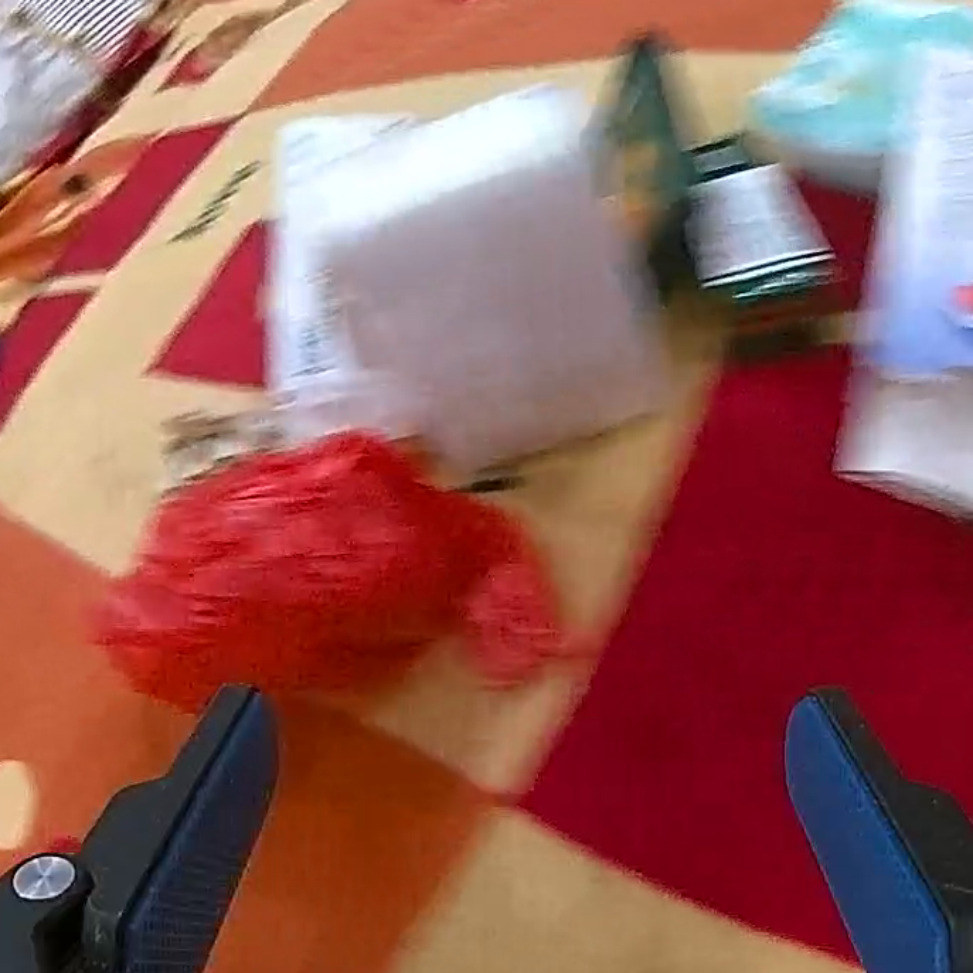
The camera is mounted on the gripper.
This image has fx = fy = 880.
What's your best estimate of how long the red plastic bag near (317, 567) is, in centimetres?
It measures roughly 9.4 centimetres.
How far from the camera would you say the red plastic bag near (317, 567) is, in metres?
That's 0.176 metres.
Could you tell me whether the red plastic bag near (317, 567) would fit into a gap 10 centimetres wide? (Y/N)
Y
